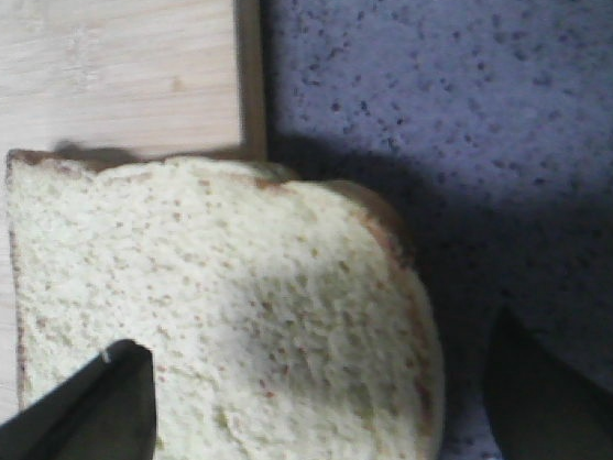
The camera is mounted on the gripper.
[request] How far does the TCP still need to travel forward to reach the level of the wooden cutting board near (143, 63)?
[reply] 8.7 cm or so.
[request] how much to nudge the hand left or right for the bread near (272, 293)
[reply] Roughly 1.2 cm to the left.
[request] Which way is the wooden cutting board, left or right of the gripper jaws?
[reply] That's left.
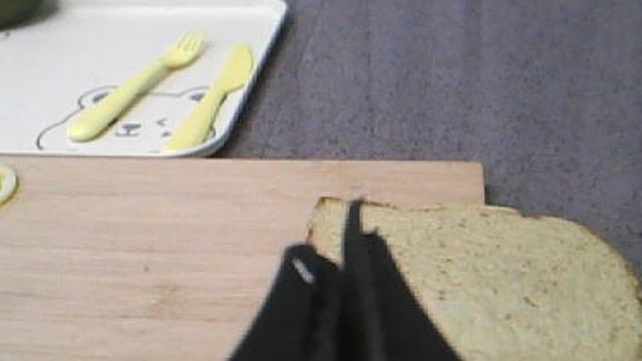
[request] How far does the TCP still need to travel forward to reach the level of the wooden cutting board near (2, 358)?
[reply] 18.9 cm or so.
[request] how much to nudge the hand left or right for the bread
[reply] Roughly 8.1 cm to the right.
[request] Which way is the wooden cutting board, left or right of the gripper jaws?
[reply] That's left.
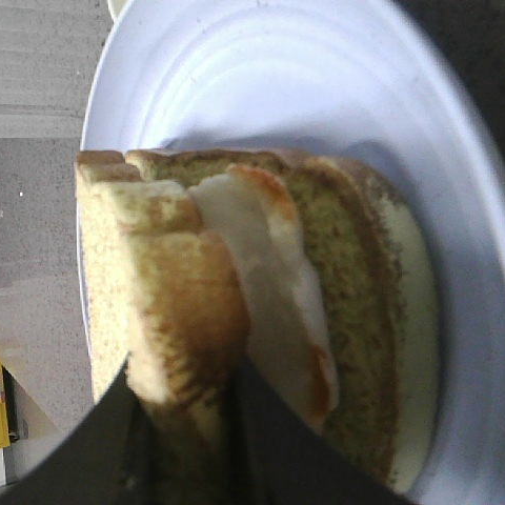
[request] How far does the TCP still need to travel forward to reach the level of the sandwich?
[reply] 0.9 cm or so.
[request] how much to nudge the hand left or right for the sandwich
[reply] Roughly 2.0 cm to the right.
